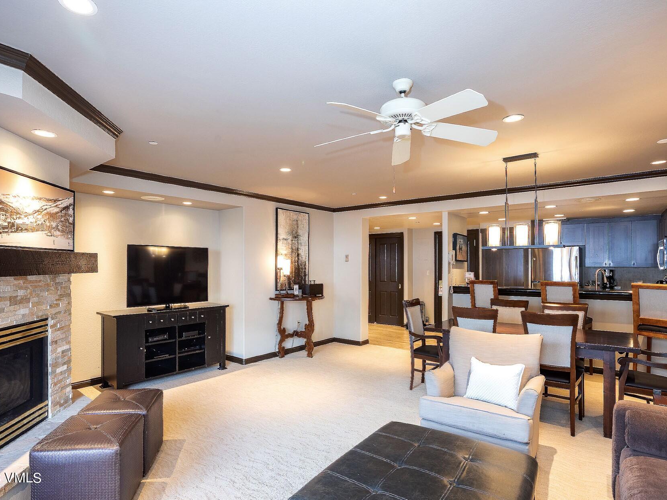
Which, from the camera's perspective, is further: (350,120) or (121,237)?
(121,237)

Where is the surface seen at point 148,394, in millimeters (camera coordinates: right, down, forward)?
(-1429, 1111, 3018)

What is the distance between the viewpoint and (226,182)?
504 centimetres

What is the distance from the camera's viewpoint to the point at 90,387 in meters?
4.60

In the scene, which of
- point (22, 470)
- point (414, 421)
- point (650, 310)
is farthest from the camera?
point (650, 310)

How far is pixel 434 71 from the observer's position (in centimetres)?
215

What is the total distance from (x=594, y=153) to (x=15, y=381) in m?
5.09

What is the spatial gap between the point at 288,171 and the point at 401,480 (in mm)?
3311

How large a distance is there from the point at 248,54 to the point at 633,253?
7.69m

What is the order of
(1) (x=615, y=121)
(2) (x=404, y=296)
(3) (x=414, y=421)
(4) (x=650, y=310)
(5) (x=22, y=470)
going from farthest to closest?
1. (2) (x=404, y=296)
2. (4) (x=650, y=310)
3. (3) (x=414, y=421)
4. (1) (x=615, y=121)
5. (5) (x=22, y=470)

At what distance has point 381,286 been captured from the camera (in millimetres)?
9313

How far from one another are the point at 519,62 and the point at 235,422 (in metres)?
3.54

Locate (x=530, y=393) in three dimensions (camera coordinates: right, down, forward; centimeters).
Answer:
(134, 98, 267)

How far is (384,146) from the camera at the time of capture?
3.48 meters

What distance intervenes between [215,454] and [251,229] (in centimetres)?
338

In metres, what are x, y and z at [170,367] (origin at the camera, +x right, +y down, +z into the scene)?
(-2.07, 1.49, 4.98)

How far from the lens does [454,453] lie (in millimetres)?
2151

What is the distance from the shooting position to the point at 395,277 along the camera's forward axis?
358 inches

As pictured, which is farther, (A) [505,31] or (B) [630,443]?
(B) [630,443]

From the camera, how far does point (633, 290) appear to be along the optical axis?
448 cm

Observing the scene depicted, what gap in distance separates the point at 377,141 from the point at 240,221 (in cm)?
300

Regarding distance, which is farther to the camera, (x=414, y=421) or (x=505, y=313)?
(x=505, y=313)

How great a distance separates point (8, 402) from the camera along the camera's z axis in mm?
2580
